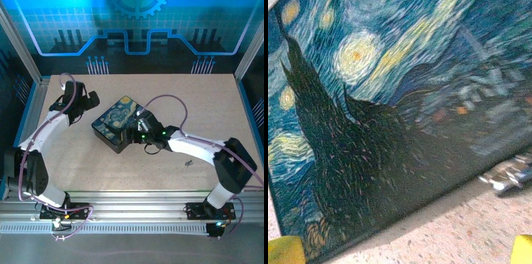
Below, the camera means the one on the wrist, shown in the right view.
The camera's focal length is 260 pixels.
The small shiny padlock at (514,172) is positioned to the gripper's right.
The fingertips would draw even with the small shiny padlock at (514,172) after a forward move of 30 millimetres.
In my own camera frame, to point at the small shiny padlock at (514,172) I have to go up.
